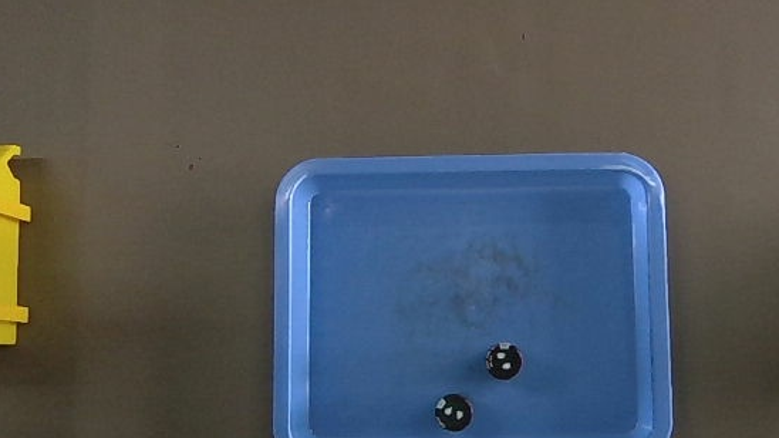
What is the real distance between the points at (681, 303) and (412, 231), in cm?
24.3
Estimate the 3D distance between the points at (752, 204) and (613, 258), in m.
0.132
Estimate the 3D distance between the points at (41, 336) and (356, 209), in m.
0.291
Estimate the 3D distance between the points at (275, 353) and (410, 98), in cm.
25.4
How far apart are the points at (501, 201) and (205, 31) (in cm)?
31.1
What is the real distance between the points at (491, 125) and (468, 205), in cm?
7.6
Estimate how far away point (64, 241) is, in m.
0.850
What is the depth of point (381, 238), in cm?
85.2
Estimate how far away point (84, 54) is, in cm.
87.7
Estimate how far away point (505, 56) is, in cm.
87.9
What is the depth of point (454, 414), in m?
0.788
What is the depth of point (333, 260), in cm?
85.3
